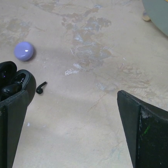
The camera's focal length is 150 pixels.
1. side-to-side offset of the lavender puck @ (24, 50) from fingertips
11.9 centimeters left
2. side-to-side offset of the case @ (5, 82) from fingertips
6.7 centimeters left
3. How far does the hand need to go straight ahead to be even with the lavender puck @ (24, 50)?
19.9 centimeters
